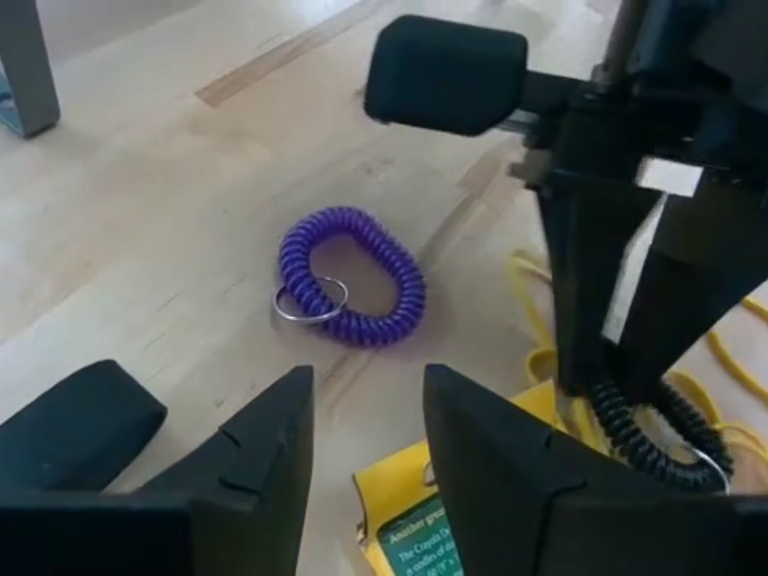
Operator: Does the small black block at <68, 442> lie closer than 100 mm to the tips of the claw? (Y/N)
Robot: Y.
